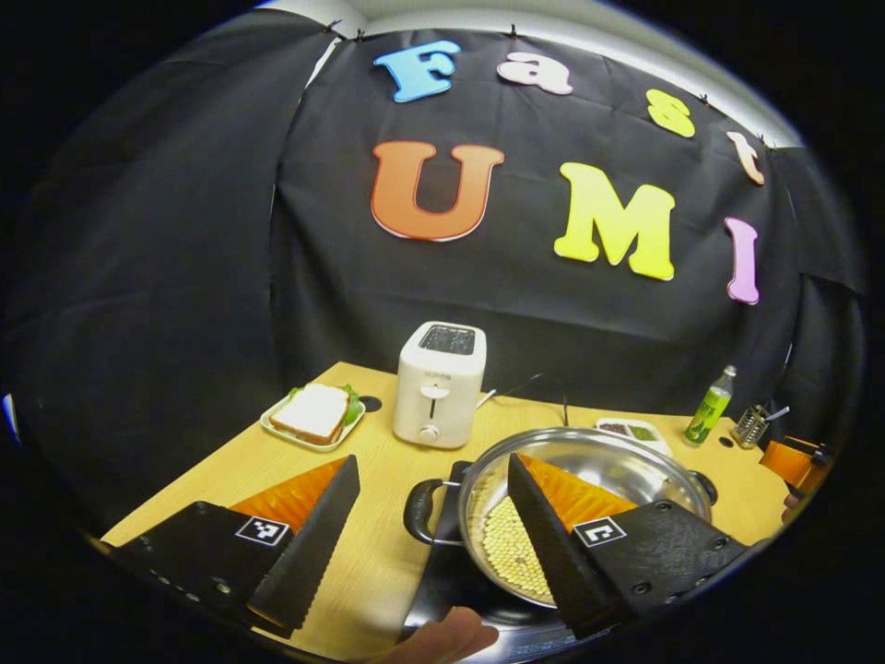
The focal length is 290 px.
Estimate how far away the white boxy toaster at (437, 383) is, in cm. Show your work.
Actual span ≈ 11.2 cm
Endpoints: (398, 378), (479, 390)
Span in pixels = √((479 − 398)² + (390 − 378)²) = 82 px
Depth = focal length × actual span ÷ span in pixels = 290 × 11.2 ÷ 82 = 39.6 cm
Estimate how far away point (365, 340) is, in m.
0.718
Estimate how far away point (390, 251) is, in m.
0.654
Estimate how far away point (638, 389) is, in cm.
65.0
